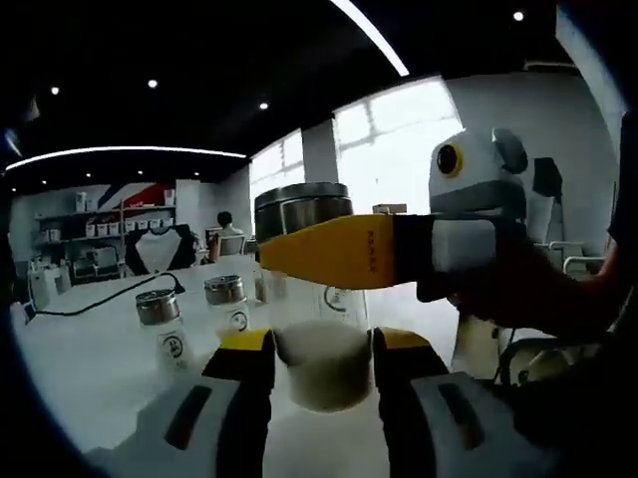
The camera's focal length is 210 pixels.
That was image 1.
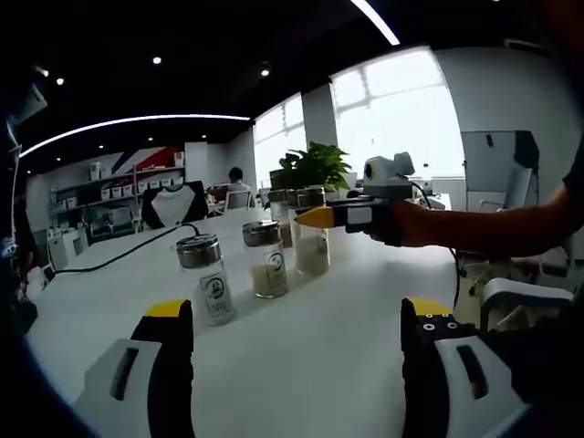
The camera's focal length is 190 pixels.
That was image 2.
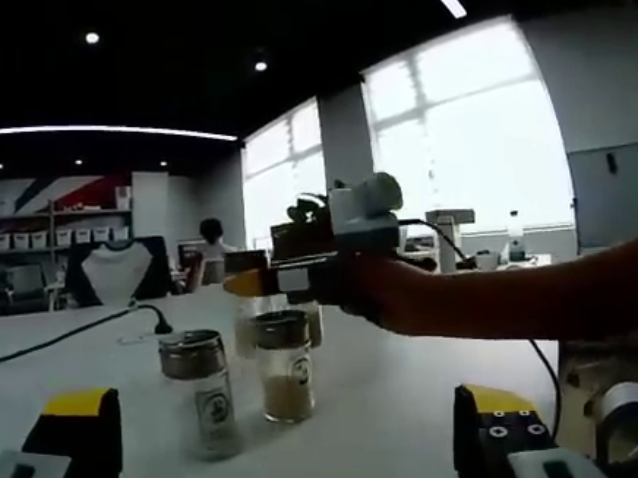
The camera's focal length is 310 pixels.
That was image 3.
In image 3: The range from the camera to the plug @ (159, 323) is 0.5 meters.
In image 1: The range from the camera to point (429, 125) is 2.0 meters.
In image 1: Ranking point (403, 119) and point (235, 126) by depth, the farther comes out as point (235, 126).
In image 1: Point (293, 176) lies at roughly 3.4 meters from the camera.
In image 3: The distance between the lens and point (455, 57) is 2.2 meters.
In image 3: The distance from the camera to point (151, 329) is 0.5 meters.
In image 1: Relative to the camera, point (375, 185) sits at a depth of 2.5 meters.
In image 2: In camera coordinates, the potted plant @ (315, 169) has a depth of 0.9 meters.
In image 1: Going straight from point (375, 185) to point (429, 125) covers 1.0 meters.
